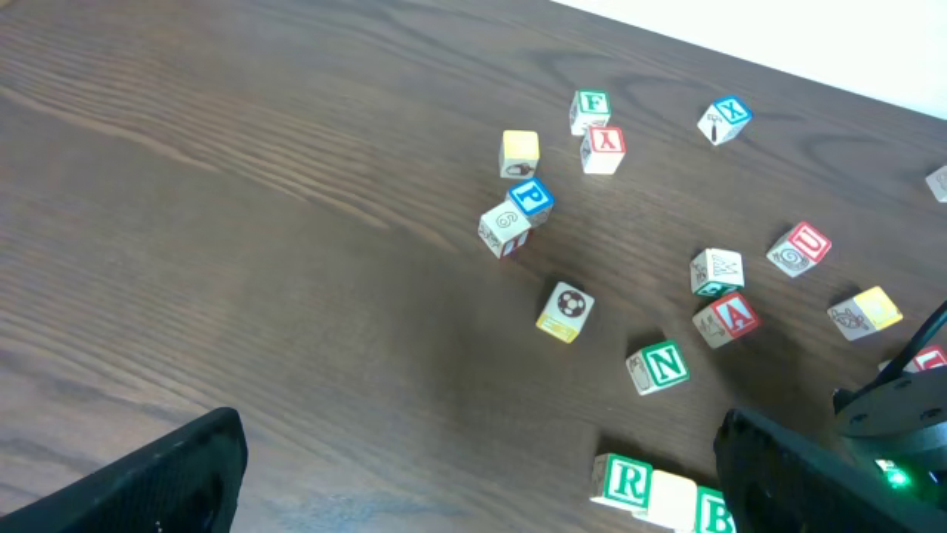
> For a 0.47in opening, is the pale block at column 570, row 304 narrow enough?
No.
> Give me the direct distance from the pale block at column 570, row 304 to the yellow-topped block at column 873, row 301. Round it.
10in.
